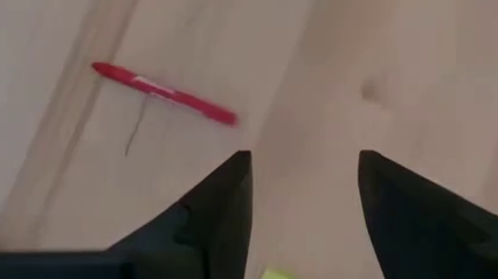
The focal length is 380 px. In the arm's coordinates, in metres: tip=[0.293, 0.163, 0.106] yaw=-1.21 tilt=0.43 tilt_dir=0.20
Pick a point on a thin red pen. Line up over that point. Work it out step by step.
Thin red pen: pixel (164, 92)
Going straight down, the gripper lands at: (271, 149)
Gap right in the picture ~ -0.062 m
Gap up in the picture ~ 0.032 m
Picture right, in the arm's axes = (cos(yaw), sin(yaw)) = (cos(-1.21), sin(-1.21)) = (0.353, -0.936)
Picture up, in the arm's axes = (-sin(yaw), cos(yaw)) = (0.936, 0.353)
Move = gap right * picture right + gap up * picture up = -0.062 * (0.353, -0.936) + 0.032 * (0.936, 0.353) = (0.008, 0.069) m
Goal = tip + move = (0.293, 0.163) + (0.008, 0.069) = (0.301, 0.232) m
Distance to move = sqrt(0.008**2 + 0.069**2) = 0.069 m
Already lined up (within 0.02 m)? 0.069 >= 0.02, so no
